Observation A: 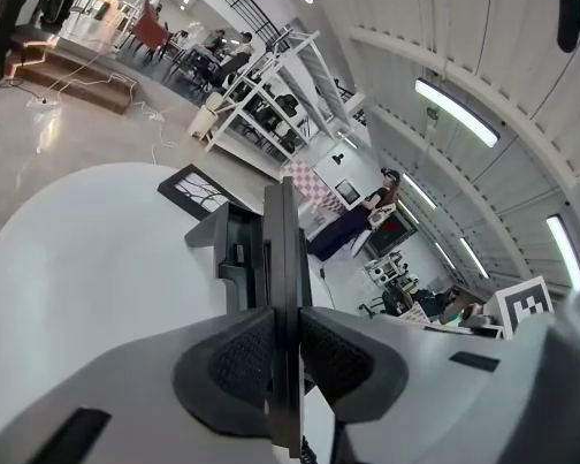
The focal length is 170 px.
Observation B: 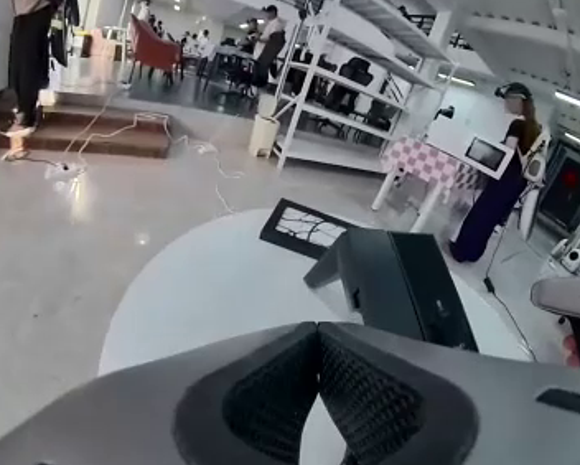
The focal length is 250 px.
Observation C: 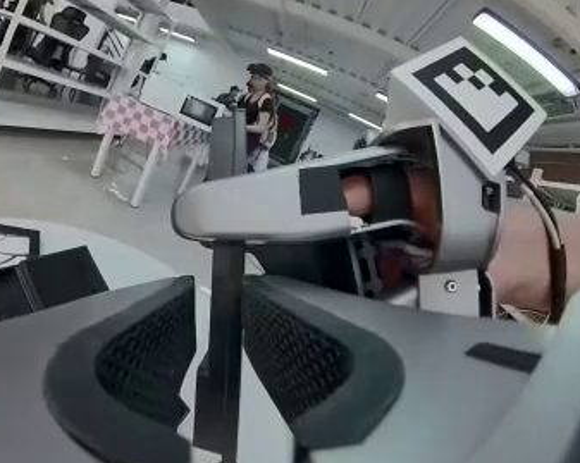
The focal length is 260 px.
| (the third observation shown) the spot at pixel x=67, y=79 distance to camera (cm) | 150 |
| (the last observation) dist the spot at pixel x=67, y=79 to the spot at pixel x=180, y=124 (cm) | 133 |
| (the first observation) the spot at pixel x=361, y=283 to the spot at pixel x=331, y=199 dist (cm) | 241 |
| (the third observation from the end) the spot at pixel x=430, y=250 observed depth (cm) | 448 |
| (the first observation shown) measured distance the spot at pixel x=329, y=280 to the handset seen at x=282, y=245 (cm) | 242 |
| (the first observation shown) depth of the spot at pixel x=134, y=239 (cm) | 14 |
